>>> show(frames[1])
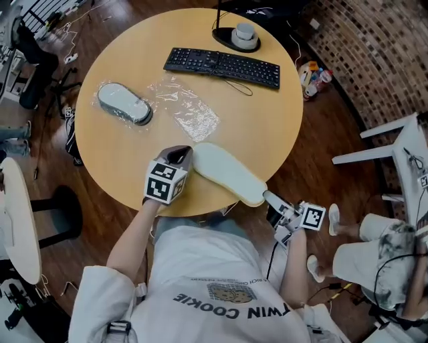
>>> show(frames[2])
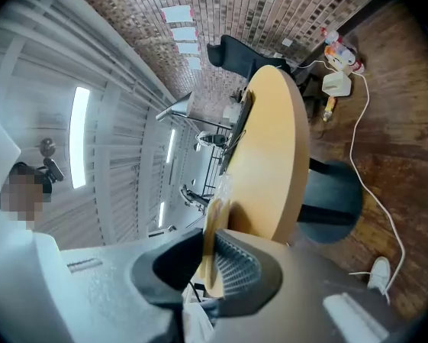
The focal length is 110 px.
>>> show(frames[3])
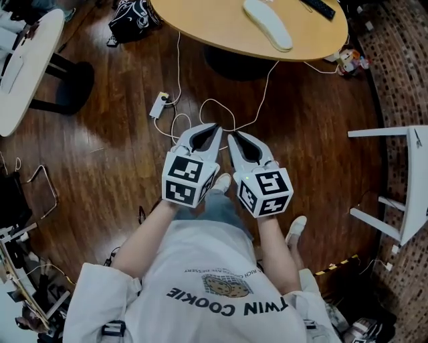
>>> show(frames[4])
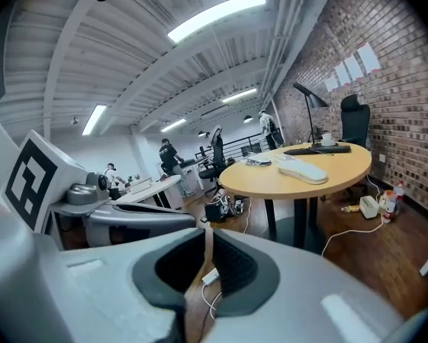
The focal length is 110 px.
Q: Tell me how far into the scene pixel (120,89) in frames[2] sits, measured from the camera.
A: 55.3 inches
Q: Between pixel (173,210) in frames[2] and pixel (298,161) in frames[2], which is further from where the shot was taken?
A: pixel (173,210) in frames[2]
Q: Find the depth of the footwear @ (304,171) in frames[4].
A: 14.9 inches
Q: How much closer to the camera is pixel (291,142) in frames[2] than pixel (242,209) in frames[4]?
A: 55.4 inches
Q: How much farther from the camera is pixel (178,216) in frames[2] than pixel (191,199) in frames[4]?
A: 106.5 inches
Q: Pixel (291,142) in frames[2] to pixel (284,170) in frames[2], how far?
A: 1.3 inches
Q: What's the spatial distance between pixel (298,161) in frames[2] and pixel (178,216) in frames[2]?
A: 237.4 inches
